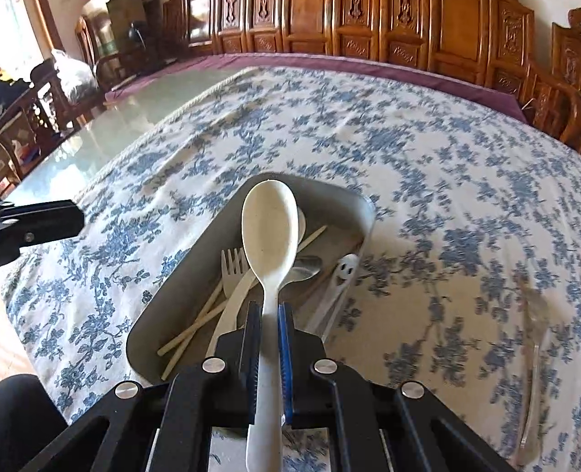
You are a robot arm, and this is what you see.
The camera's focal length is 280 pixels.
How distant is the point at (172, 161) from the point at (300, 89)?
A. 12.6 in
B. 21.3 in
C. 36.1 in
D. 7.4 in

A

How distant is the point at (370, 212) from the point at (266, 371)?
A. 3.7 in
B. 11.3 in
C. 19.7 in
D. 6.4 in

D

How distant is the point at (341, 24) from the point at (445, 413)?
A. 28.4 in
B. 55.5 in

B

Would you say the point at (445, 413) or the point at (300, 89) is farther from the camera?
A. the point at (445, 413)
B. the point at (300, 89)

B

